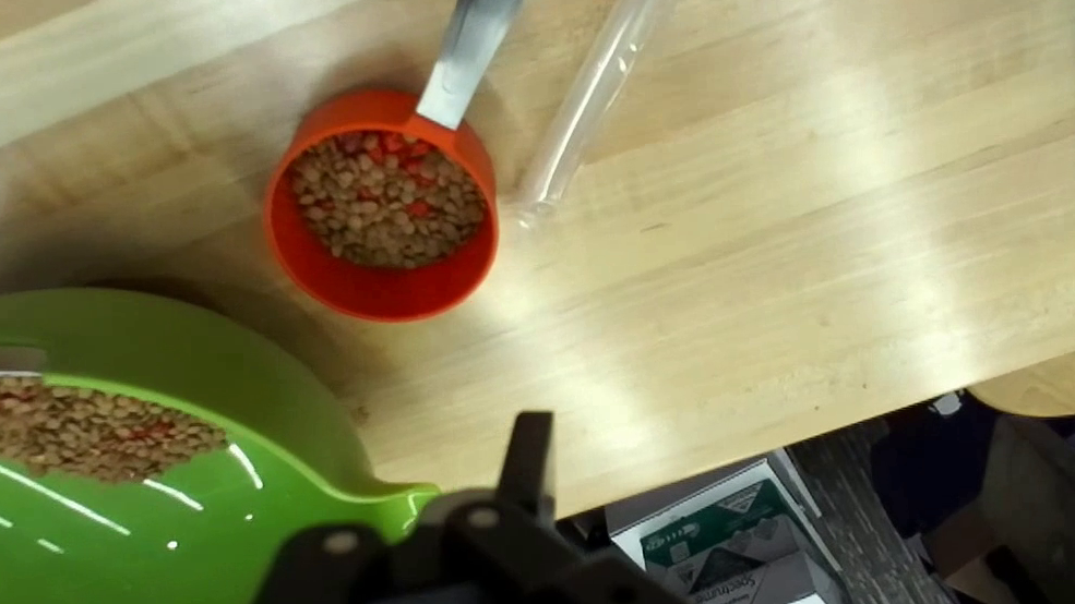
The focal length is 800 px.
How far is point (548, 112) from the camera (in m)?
0.279
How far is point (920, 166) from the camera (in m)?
0.312
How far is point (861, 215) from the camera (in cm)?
32.3
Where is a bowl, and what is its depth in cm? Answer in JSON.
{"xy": [382, 294], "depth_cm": 28.9}
